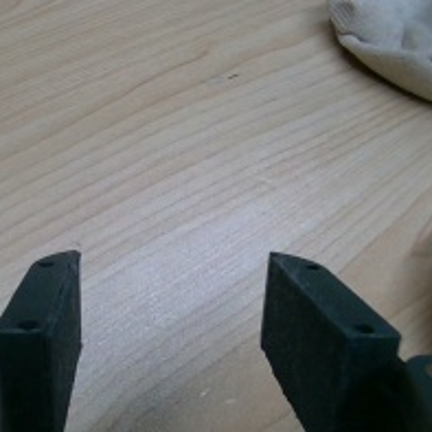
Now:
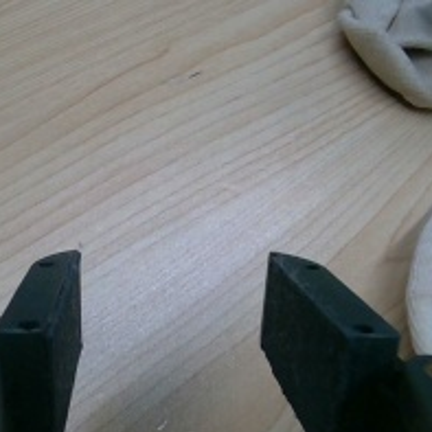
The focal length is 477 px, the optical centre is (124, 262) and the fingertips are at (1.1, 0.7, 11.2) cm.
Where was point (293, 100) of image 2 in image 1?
[327, 104]
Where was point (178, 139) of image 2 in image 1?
[218, 134]
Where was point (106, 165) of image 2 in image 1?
[150, 155]
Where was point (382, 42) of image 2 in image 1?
[406, 58]
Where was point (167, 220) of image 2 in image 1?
[208, 208]
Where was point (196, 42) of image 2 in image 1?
[234, 46]
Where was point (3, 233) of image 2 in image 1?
[54, 212]
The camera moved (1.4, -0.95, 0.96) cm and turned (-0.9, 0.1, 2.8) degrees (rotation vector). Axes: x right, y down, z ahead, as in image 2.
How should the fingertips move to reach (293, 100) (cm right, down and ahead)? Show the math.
In image 1: (327, 104)
Lens distortion: small
With the camera's turn undone = (327, 104) rotated by (0.9, -0.1, -2.8) degrees = (319, 86)
Parallax in x = 319 - 293 = 26 px
Pixels from centre = 319 - 124 = 195 px
Depth = (focal length * move right - pixels from centre * move ahead) / parallax = (477 * 1.4 - 195 * 0.96) / 26 = (667.8 - 187.2) / 26 = 480.6 / 26 = 18.5 cm
Right of the camera = (x - centre x) * depth / focal length = (293 - 124) * 18.5 / 477 = 6.6 cm
Down from the camera = (y - centre y) * depth / focal length = (100 - 262) * 18.5 / 477 = -6.3 cm
Offset = (right, down, depth) - fingertips = (6.6, -6.3, 18.5) - (1.1, 0.7, 11.2) = (5.5, -7.0, 7.3) cm
Would closing now pinch that exact spot? no
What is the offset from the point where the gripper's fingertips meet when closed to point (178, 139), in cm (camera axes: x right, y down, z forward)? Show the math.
In image 1: (218, 134)
Lens distortion: small
With the camera's turn undone = (218, 134) rotated by (0.9, -0.1, -2.8) degrees = (211, 122)
Parallax in x = 211 - 178 = 33 px
Pixels from centre = 211 - 124 = 87 px
Depth = (focal length * move right - pixels from centre * move ahead) / parallax = (477 * 1.4 - 87 * 0.96) / 33 = (667.8 - 83.52) / 33 = 584.28 / 33 = 17.7 cm
Right of the camera = (x - centre x) * depth / focal length = (178 - 124) * 17.7 / 477 = 2.0 cm
Down from the camera = (y - centre y) * depth / focal length = (139 - 262) * 17.7 / 477 = -4.6 cm
Offset = (right, down, depth) - fingertips = (2.0, -4.6, 17.7) - (1.1, 0.7, 11.2) = (0.9, -5.3, 6.5) cm
Would closing now pinch that exact spot? no
